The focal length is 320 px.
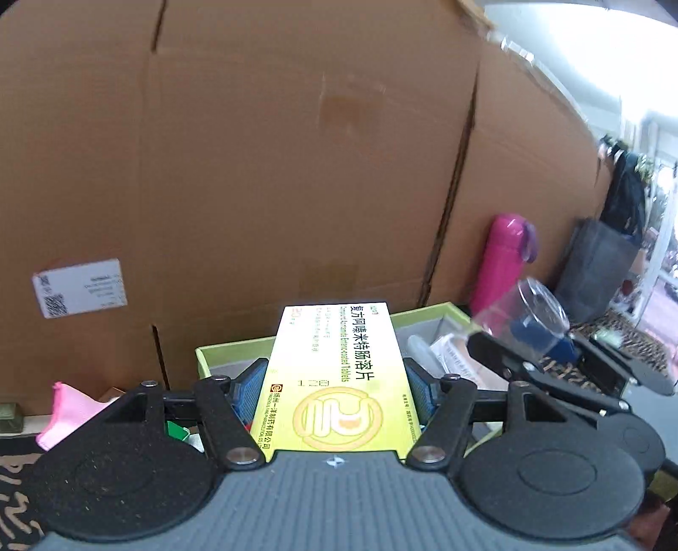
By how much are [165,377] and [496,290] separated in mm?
426

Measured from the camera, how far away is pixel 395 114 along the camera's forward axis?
0.263 meters

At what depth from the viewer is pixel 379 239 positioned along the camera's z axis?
32.9 cm

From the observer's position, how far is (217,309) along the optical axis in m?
0.262

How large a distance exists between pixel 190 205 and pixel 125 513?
0.693 feet

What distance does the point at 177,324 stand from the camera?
24.6 cm

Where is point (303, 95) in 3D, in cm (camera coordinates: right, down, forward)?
(-2.4, -14.8, 21.1)

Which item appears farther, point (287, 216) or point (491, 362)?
point (287, 216)

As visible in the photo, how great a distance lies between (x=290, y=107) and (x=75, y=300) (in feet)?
0.737

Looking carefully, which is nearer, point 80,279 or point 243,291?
point 80,279

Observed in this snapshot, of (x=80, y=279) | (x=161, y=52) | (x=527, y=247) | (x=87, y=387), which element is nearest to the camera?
(x=161, y=52)

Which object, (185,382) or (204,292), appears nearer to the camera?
(204,292)

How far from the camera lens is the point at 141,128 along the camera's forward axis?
0.161m

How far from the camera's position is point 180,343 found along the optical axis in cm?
25.5

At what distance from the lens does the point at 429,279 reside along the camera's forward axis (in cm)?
41.3

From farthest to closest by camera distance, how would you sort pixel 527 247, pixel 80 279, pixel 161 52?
pixel 527 247
pixel 80 279
pixel 161 52

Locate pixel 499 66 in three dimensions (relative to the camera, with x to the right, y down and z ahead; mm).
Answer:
(216, -288, 295)

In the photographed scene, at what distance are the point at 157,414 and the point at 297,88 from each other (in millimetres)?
230

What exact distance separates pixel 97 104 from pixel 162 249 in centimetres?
12.1

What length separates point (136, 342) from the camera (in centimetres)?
23.0

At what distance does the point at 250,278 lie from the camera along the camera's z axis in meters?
0.266

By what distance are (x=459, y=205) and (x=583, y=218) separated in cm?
64.5

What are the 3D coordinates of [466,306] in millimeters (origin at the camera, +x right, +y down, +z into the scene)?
(209, 32, 470)
